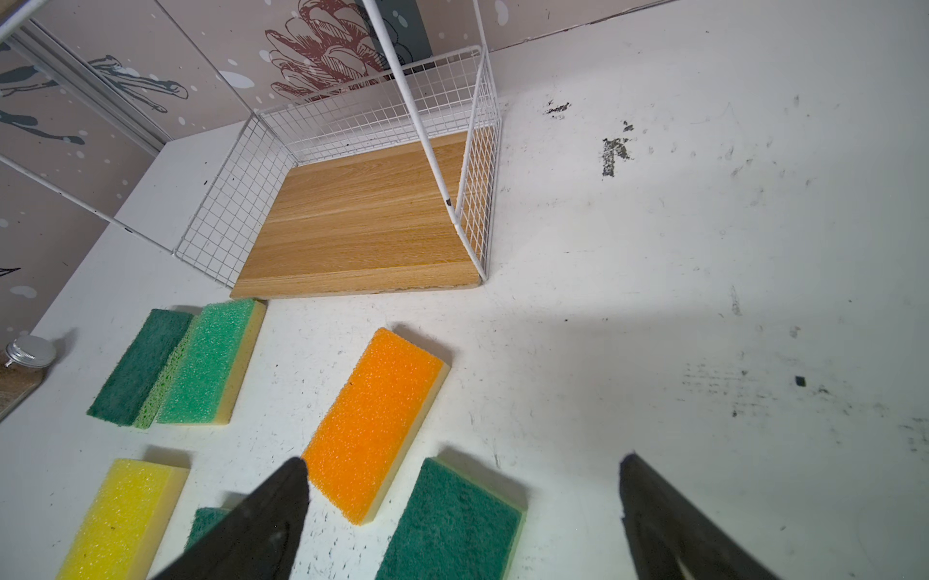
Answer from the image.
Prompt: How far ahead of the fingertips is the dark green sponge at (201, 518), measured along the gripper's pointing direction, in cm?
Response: 8.8 cm

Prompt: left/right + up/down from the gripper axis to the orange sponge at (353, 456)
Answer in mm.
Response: left 78 mm, down 124 mm

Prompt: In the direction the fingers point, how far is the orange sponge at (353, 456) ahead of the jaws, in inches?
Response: 3.9 in

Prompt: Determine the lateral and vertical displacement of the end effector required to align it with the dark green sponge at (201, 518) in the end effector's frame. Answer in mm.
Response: left 199 mm, down 175 mm

